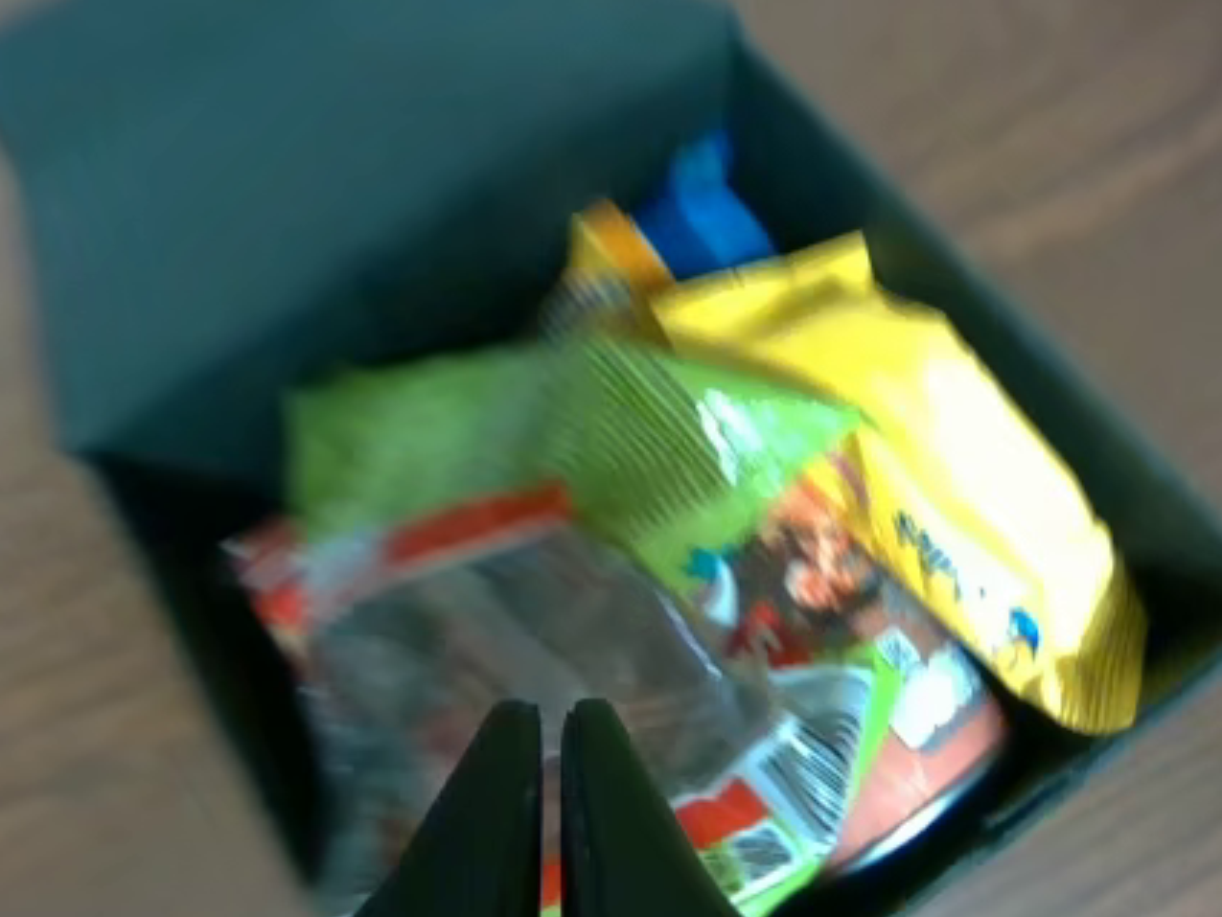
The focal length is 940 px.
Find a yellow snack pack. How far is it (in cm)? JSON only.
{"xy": [950, 487], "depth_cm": 19.7}
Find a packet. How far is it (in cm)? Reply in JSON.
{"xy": [452, 613], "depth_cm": 18.1}
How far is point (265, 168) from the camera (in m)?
0.258
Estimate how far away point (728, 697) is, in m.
0.172
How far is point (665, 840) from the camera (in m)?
0.065
